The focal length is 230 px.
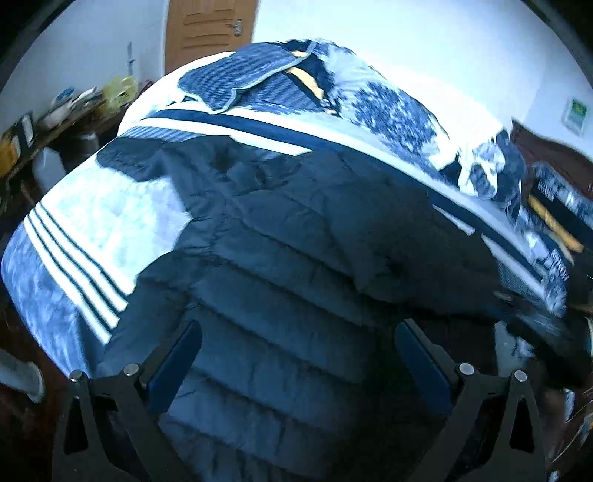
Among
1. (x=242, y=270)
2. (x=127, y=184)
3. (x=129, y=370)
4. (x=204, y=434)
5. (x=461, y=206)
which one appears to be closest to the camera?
(x=129, y=370)

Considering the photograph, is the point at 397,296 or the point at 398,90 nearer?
the point at 397,296

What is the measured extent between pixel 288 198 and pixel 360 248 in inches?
5.08

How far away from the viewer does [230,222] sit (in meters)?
0.29

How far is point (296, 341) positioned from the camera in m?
0.21

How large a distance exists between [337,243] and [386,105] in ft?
2.16

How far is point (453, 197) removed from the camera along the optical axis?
1.844 ft

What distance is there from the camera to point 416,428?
0.17 m

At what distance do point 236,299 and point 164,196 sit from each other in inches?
10.42

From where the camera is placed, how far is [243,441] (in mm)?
159

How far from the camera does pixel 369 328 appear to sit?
240mm

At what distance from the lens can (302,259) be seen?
27.5 centimetres

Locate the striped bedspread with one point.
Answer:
[85,237]

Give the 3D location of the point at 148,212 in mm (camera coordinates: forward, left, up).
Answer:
(321, 253, 74)

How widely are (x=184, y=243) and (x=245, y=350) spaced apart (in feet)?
0.55

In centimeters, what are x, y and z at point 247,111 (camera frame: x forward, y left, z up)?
(64.4, 16.7, 48.7)

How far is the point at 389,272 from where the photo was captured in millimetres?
294

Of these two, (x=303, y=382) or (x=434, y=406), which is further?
(x=303, y=382)
